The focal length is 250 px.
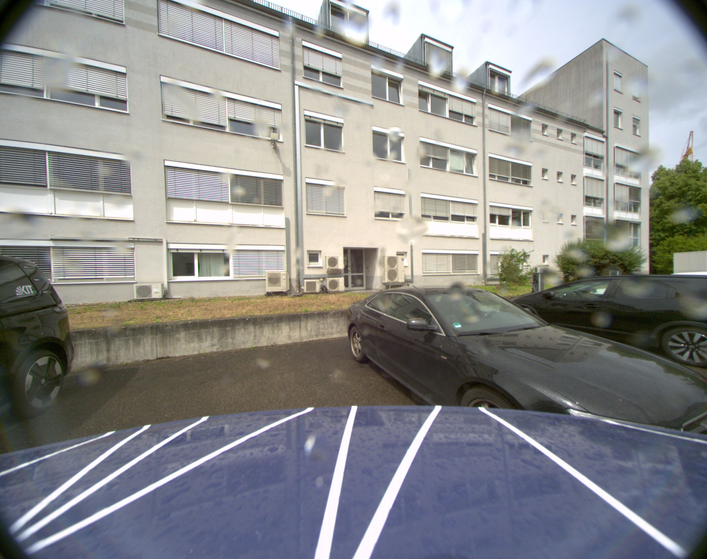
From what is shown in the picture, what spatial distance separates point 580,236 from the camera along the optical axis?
62.6ft

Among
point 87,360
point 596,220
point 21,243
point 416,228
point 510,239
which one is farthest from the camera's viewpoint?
point 596,220

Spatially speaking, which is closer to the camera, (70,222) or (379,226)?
(70,222)

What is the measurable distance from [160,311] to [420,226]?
1182 centimetres

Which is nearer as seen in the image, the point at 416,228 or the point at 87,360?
the point at 87,360

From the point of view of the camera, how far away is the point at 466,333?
4.00m

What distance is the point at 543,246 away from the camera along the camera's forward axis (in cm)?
1744

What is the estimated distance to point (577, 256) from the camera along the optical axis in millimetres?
12726

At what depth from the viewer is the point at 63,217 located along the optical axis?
324 inches

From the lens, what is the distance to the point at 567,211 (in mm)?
18394

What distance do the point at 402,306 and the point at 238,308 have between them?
20.1ft

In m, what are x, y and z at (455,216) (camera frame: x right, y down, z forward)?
(5.82, -3.79, 14.37)

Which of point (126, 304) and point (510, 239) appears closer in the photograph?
point (126, 304)

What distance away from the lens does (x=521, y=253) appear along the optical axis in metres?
13.6

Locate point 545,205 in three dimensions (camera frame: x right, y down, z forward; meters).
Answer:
(13.37, -5.35, 17.45)

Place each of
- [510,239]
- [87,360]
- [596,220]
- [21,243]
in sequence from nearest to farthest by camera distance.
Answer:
[87,360] → [21,243] → [510,239] → [596,220]

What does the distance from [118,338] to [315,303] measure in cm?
528

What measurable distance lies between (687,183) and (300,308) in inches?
1710

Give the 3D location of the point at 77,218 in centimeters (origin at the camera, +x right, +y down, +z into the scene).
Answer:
(-934, -216, 836)

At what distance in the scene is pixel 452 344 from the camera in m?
2.51

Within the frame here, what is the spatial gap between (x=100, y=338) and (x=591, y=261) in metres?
18.3

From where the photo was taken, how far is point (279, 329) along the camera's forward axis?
549 centimetres

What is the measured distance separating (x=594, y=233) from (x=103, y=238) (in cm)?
3007
